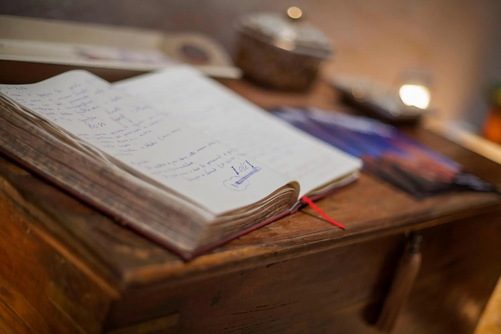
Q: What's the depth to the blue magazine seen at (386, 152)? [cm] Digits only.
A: 77.2
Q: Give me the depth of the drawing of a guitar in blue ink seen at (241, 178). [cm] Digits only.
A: 52.1
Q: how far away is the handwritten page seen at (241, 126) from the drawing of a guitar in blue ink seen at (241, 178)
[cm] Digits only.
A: 13.5
